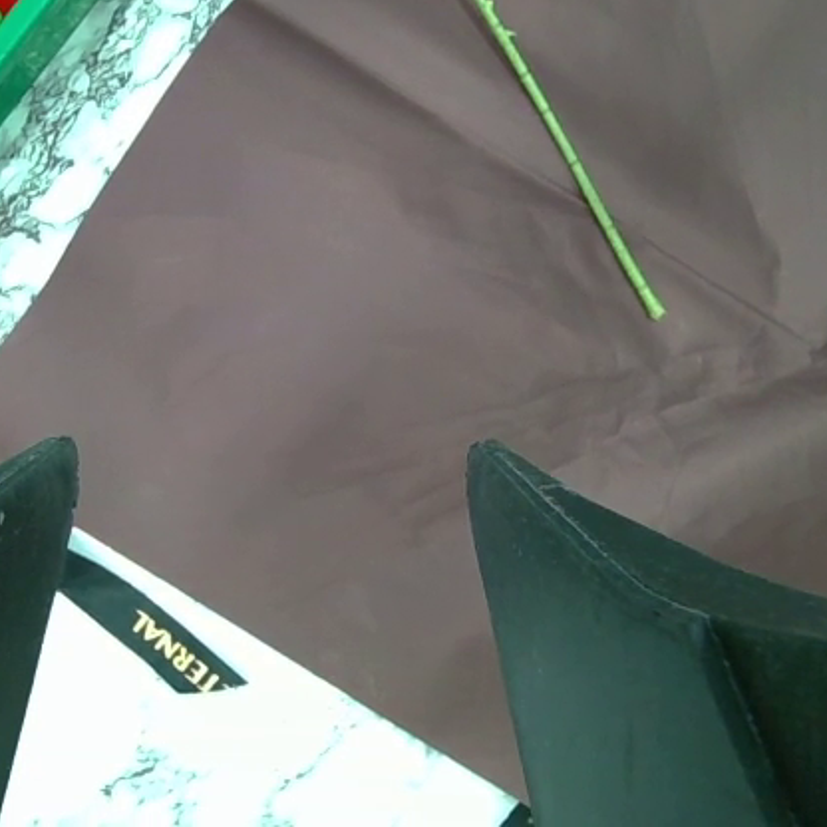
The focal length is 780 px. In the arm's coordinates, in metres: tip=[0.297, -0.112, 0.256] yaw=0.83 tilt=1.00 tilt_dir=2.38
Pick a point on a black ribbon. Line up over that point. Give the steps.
Black ribbon: at (191, 668)
Where the gripper would land: (273, 457)
Gap right in the image ~ -0.040 m
Gap up in the image ~ -0.103 m
Image right, in the arm's axes = (cos(yaw), sin(yaw)) = (cos(0.83), sin(0.83)) = (0.675, 0.738)
Image up, in the arm's axes = (-sin(yaw), cos(yaw)) = (-0.738, 0.675)
Move = gap right * image right + gap up * image up = -0.040 * (0.675, 0.738) + (-0.103) * (-0.738, 0.675) = (0.049, -0.099) m
New position = tip + move = (0.297, -0.112) + (0.049, -0.099) = (0.346, -0.211) m
Distance to move = sqrt(0.049**2 + (-0.099)**2) = 0.110 m
Already lined up (within 0.02 m)? 0.110 >= 0.02, so no
